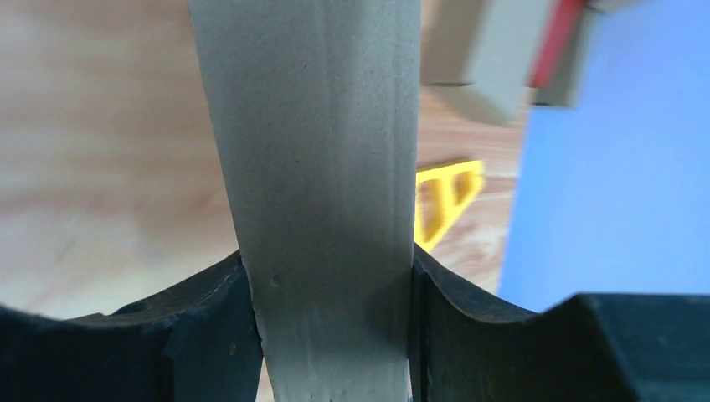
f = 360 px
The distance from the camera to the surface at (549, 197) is 20.0 in.
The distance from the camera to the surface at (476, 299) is 3.2 in.
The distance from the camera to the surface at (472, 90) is 11.5 in.
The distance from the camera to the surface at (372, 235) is 3.7 in.
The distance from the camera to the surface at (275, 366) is 4.4 in.
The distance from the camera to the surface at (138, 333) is 2.1 in.
